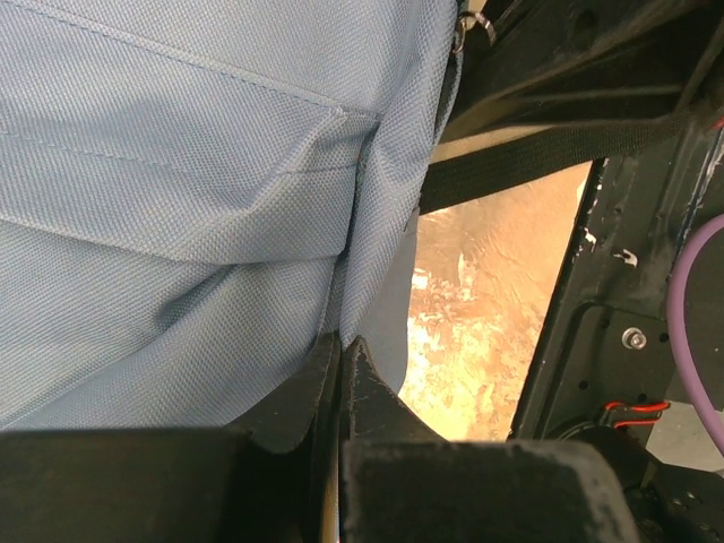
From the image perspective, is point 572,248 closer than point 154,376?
No

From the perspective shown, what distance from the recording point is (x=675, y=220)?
0.263m

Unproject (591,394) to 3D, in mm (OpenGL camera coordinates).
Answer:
(139, -75, -274)

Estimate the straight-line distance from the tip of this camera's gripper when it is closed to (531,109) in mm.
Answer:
102

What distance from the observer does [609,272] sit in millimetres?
267

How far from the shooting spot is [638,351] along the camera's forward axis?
0.891ft

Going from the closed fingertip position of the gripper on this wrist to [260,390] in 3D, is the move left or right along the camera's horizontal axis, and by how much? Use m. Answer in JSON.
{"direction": "left", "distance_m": 0.025}

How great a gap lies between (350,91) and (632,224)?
210 millimetres

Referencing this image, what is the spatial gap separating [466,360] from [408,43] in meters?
0.195

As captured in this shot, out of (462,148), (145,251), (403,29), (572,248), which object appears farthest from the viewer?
(572,248)

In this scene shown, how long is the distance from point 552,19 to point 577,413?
0.241 meters

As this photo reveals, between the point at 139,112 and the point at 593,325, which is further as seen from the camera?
the point at 593,325

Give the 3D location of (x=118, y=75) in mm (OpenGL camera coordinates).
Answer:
(-73, 58, -127)

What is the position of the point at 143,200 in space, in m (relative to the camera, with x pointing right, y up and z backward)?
(-0.058, 0.019, -0.112)

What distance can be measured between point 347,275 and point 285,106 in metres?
0.053

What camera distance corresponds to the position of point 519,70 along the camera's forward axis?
0.377ft

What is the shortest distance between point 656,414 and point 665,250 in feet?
0.346

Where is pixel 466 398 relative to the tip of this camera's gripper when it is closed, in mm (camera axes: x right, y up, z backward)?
(70, -54, -130)

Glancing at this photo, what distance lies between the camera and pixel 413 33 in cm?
12.7

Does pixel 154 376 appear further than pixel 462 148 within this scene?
No

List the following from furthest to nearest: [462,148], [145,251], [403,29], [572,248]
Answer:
[572,248] → [462,148] → [403,29] → [145,251]

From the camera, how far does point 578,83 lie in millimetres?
127

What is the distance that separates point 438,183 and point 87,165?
176 millimetres

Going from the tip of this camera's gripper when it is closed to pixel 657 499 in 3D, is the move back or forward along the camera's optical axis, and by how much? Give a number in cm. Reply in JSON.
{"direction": "forward", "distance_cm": 3.2}

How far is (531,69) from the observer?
111 mm

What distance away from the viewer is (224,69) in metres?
0.129

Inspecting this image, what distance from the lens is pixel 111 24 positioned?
0.421 feet
